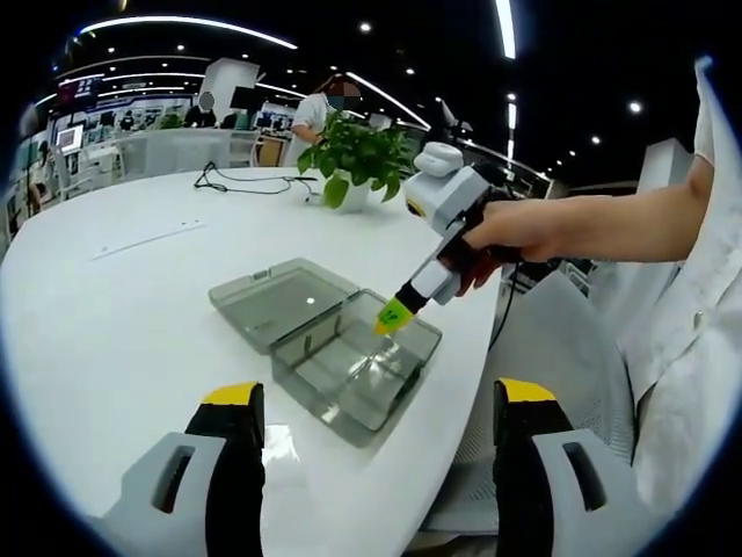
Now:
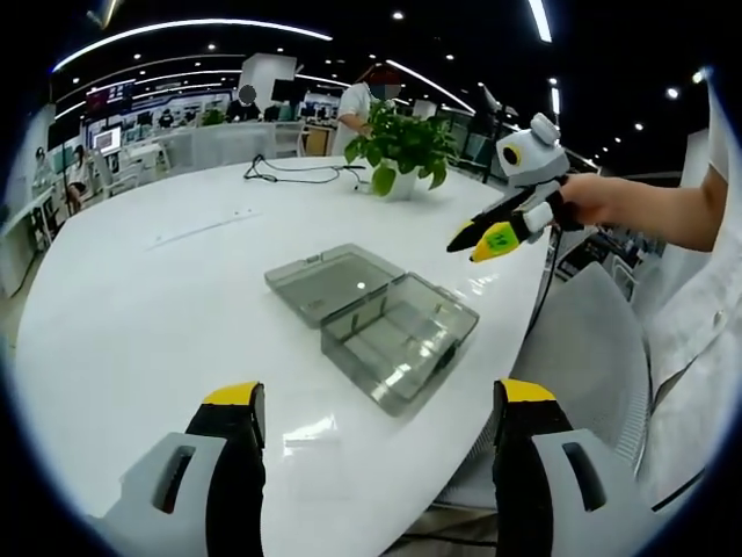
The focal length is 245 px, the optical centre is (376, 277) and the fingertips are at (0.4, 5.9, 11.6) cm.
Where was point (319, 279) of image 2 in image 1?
[267, 297]
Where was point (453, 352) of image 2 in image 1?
[418, 374]
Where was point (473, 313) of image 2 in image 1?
[435, 331]
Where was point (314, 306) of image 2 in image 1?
[263, 329]
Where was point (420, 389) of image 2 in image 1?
[385, 418]
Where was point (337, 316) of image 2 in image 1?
[289, 339]
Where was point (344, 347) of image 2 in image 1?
[297, 374]
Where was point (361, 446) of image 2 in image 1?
[328, 481]
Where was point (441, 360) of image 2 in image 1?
[405, 384]
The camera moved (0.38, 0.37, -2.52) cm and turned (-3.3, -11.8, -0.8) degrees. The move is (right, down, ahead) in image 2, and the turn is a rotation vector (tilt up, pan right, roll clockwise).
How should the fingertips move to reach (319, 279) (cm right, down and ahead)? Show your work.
Same point in image 1: (267, 297)
Lens distortion: small
Corrected for the turn = (267, 297) rotated by (3.3, 11.8, 0.8) degrees = (323, 281)
Parallax in x = 323 − 319 = 4 px, too small to triangulate
Depth by eye ≈ 31.9 cm
Right of the camera ≈ -7.6 cm
Down from the camera ≈ 0.2 cm
From the fingertips = (right, down, depth) − fingertips = (-7.6, 0.2, 31.9) − (0.4, 5.9, 11.6) = (-8.0, -5.7, 20.3) cm
Between the fingers? no
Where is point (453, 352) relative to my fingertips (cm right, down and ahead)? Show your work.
Same point in image 1: (418, 374)
Lens distortion: too large to triangulate
Depth by eye ≈ 24.0 cm
Right of the camera ≈ 8.1 cm
Down from the camera ≈ 7.9 cm
From the fingertips = (right, down, depth) − fingertips = (8.1, 7.9, 24.0) − (0.4, 5.9, 11.6) = (7.7, 2.0, 12.4) cm
Between the fingers? no
